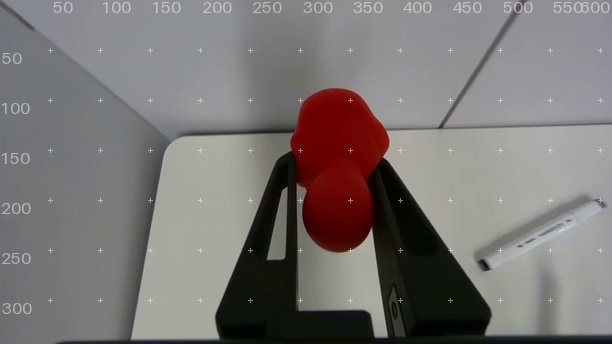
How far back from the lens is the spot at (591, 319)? Roughly 31.8 centimeters from the viewpoint.
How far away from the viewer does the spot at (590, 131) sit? Approximately 38.9 centimeters.
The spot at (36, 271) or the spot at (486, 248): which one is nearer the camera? The spot at (36, 271) is nearer the lens.
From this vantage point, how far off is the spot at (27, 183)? Roughly 23.9 centimeters from the viewpoint.
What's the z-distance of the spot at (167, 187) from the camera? It's 41.6 centimeters away.
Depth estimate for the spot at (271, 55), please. Maybe 28.9 centimeters.
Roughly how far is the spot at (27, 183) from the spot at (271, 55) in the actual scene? approx 22.6 centimeters
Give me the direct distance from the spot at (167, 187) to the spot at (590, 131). My estimate is 55.5 centimeters.
